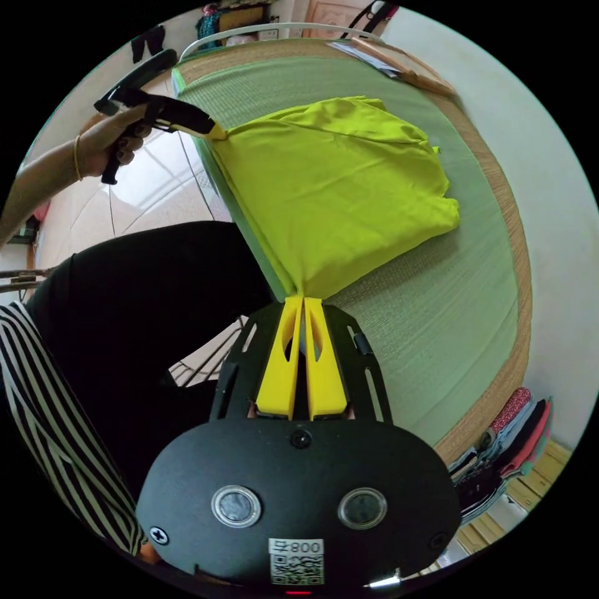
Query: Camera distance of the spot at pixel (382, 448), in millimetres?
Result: 41 mm.
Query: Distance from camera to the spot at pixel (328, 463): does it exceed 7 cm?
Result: No.
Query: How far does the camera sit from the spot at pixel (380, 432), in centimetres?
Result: 4.6 cm.
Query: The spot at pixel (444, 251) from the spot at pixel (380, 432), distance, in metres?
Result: 0.367 m.
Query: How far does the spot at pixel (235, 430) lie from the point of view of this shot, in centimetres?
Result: 4.5 cm.
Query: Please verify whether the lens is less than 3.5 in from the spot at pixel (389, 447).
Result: Yes.
